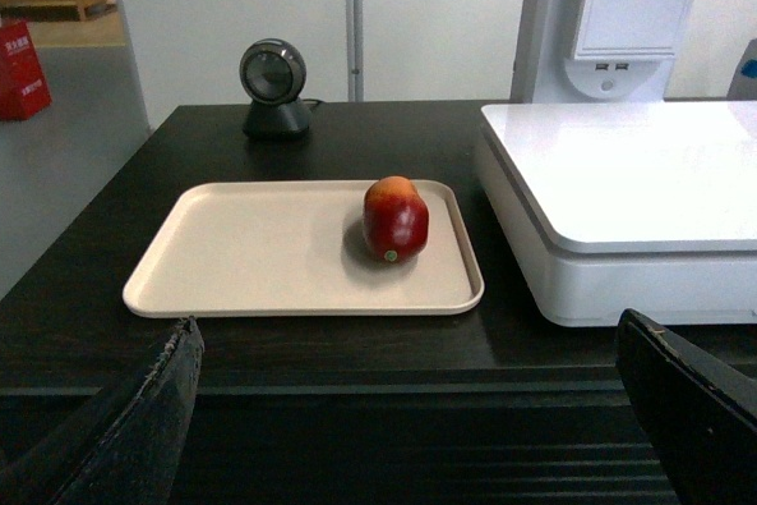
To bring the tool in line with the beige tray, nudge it left.
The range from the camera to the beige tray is 49.5 cm.
